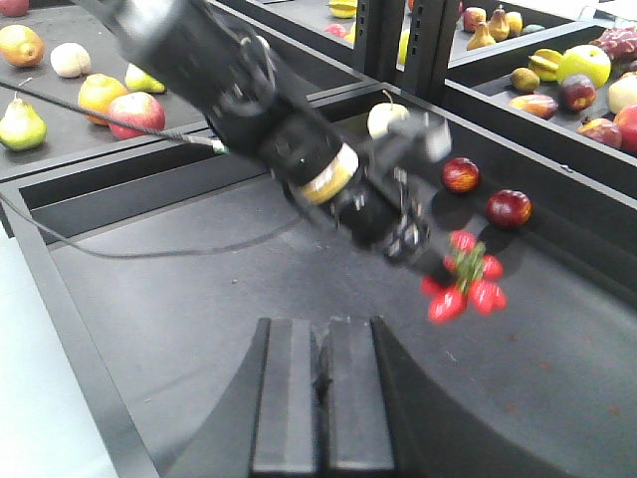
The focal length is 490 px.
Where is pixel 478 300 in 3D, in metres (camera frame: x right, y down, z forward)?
(0.157, 0.074, 0.481)

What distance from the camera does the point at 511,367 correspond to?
55.4 centimetres

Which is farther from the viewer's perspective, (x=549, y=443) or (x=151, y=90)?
(x=151, y=90)

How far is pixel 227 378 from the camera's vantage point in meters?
0.524

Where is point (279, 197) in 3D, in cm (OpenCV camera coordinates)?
(-6.3, -4.3, 79.9)

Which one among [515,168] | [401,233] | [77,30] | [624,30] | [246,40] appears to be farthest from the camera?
[77,30]

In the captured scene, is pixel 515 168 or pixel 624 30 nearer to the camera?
pixel 515 168

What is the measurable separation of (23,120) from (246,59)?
2.275 feet

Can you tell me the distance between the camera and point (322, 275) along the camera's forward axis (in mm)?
660

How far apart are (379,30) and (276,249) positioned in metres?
0.585

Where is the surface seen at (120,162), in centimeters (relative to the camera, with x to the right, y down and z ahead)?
(-29.4, -9.2, 73.6)

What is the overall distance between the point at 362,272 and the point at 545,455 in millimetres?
295

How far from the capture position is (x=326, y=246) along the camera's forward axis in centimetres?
70.9

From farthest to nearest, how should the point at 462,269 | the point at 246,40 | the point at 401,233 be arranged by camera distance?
the point at 462,269, the point at 401,233, the point at 246,40

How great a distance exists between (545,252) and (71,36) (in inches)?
52.58

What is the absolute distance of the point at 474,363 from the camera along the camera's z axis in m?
0.556

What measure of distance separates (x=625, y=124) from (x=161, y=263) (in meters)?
0.851

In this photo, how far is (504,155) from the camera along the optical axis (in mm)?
838

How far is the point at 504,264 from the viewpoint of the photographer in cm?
69.9

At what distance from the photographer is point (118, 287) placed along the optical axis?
62.6 centimetres

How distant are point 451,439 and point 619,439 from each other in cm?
53.2

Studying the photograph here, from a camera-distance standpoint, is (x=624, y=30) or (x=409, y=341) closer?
(x=409, y=341)

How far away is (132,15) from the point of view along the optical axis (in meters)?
0.306
